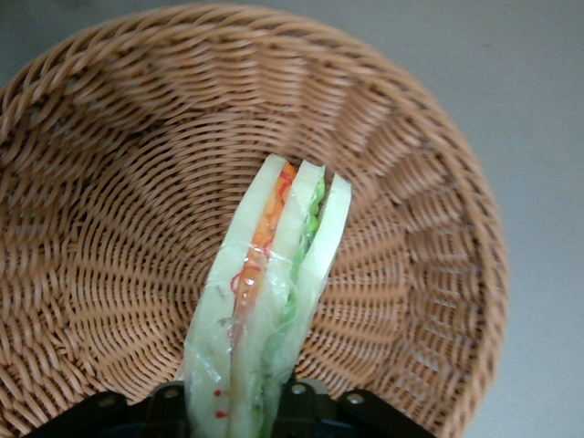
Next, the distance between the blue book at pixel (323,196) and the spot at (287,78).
No blue book in view, so I can't say.

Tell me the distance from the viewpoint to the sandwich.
5.9 in

